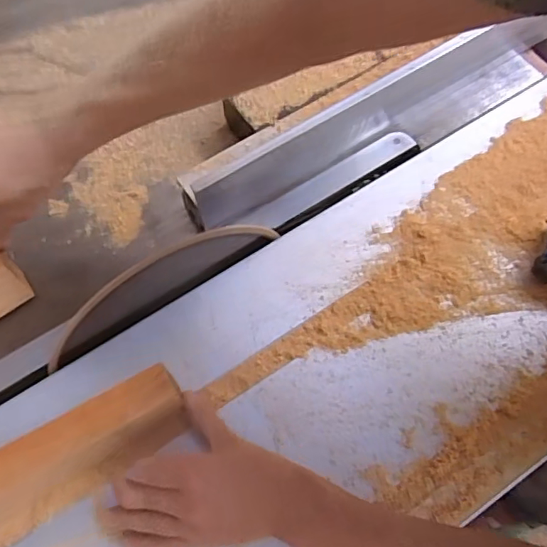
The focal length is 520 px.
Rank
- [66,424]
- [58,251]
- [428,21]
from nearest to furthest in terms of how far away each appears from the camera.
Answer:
1. [428,21]
2. [66,424]
3. [58,251]

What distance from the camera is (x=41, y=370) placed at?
1.634 feet

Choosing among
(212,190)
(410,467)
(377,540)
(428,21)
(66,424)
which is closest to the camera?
(428,21)

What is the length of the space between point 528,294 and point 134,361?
1.330 ft

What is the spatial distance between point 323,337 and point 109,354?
0.699ft

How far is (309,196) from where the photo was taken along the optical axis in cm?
58.2

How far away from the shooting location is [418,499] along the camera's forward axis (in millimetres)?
447

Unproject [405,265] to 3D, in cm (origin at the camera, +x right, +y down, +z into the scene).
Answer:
(13.9, -0.8, 54.5)

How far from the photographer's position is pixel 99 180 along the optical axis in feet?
1.958

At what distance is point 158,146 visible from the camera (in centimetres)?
61.2

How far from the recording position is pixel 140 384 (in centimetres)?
43.2

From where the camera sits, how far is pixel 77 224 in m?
0.573

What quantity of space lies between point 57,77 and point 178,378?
42.0cm

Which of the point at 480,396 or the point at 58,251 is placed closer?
the point at 480,396

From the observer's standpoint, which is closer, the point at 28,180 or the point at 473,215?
the point at 28,180

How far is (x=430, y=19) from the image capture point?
0.328m

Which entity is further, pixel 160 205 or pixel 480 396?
pixel 160 205

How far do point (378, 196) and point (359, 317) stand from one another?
148 mm

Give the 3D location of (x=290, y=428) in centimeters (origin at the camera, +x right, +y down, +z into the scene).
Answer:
(1.6, 14.6, 47.6)

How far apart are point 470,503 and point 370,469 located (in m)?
0.090

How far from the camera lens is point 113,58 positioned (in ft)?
2.209

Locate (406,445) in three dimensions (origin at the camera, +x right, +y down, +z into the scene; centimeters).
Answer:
(12.3, 15.9, 46.7)

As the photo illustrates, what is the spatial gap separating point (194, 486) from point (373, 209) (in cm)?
34.5
